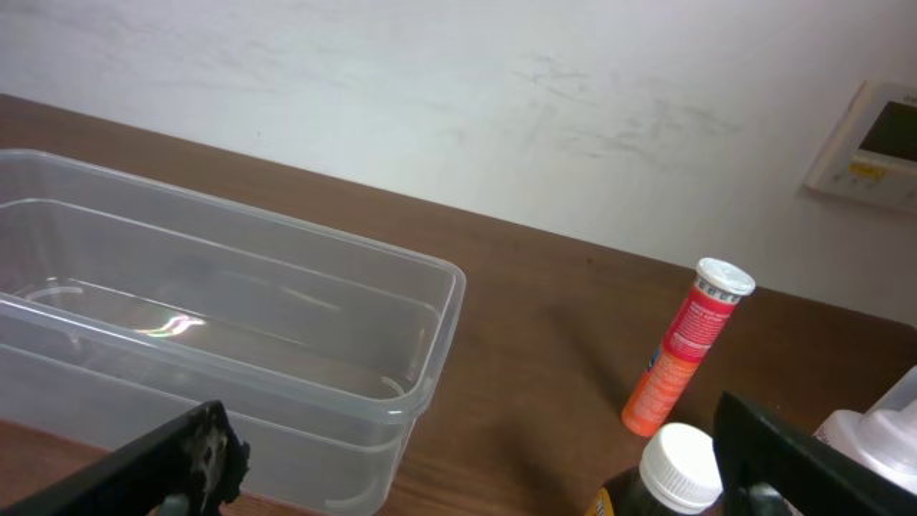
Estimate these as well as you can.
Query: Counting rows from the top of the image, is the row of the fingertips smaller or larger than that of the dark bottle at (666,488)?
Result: The row number is smaller for the fingertips.
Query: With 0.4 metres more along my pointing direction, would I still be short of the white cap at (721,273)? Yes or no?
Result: No.
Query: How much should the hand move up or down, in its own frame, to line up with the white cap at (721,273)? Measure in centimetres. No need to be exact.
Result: The up/down move of the end effector in its own frame that lines it up with the white cap at (721,273) is 5 centimetres down.
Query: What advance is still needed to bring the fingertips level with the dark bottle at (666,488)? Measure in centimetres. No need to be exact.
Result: The dark bottle at (666,488) is 5 centimetres ahead.
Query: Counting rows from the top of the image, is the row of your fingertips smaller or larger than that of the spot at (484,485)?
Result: The row number is smaller for the fingertips.
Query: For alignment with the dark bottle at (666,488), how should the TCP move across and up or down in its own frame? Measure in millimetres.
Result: Shift 82 millimetres to the right and 84 millimetres down.
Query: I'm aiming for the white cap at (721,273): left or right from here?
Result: Should be right.
